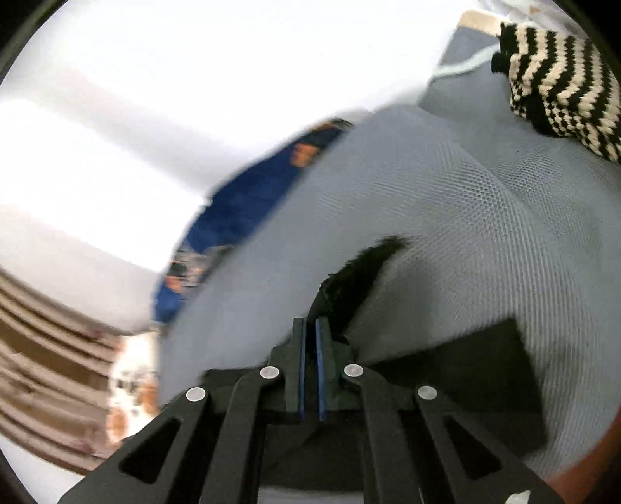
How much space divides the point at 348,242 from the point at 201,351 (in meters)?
0.445

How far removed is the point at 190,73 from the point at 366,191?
1.486 ft

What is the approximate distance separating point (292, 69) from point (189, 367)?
0.755m

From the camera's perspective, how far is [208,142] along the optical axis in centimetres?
47.8

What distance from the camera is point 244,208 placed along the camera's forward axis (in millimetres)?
525

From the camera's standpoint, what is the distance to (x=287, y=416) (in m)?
0.064

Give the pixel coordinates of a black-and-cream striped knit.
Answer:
(554,86)

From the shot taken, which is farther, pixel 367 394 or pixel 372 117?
pixel 372 117

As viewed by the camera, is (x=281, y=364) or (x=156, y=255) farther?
(x=156, y=255)

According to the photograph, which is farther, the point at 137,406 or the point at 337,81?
the point at 137,406

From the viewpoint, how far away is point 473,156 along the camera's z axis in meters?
0.231

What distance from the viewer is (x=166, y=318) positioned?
0.821m

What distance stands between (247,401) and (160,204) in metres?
0.689

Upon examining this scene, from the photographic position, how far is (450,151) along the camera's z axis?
0.232m

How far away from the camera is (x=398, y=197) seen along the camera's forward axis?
27.1cm

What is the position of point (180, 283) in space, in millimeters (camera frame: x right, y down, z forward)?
(-421, 70, 691)

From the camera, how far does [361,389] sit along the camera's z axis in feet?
0.223

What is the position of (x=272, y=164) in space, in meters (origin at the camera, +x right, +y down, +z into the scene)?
(-0.082, -0.209, 0.481)
